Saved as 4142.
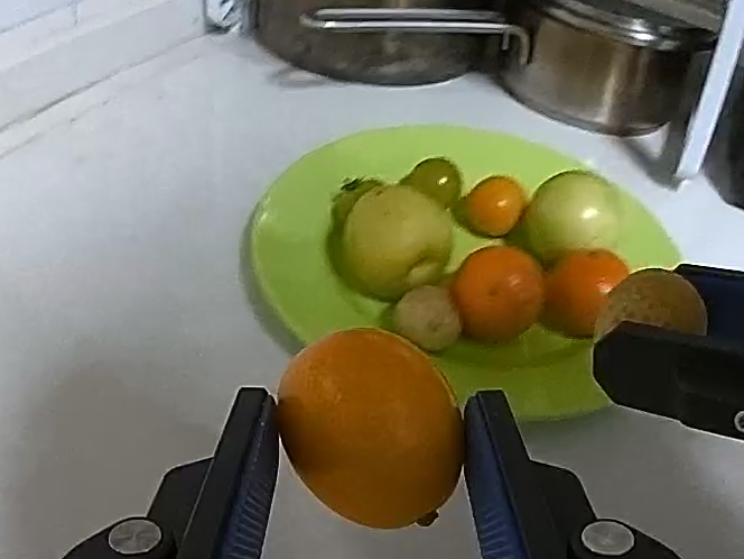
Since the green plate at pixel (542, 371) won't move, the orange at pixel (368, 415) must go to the right in the image to meet it.
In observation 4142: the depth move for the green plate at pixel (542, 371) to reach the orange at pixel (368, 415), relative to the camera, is closer
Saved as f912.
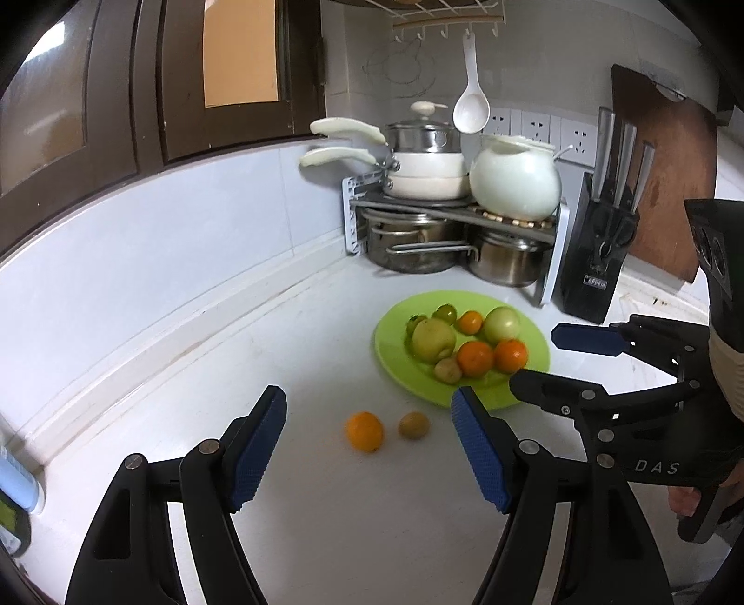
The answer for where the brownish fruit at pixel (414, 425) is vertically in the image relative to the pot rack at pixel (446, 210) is down.
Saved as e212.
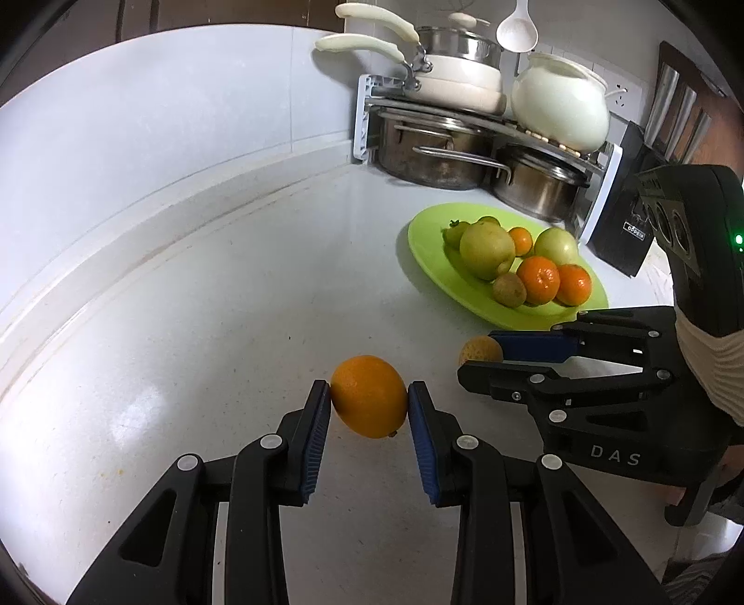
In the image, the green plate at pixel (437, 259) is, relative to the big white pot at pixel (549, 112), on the left.
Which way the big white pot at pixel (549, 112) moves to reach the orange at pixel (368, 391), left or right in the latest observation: left.
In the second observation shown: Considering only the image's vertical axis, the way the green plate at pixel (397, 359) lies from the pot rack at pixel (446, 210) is down.
